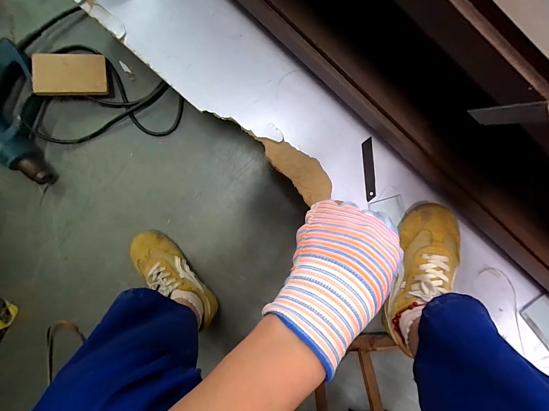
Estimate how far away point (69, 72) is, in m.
0.527
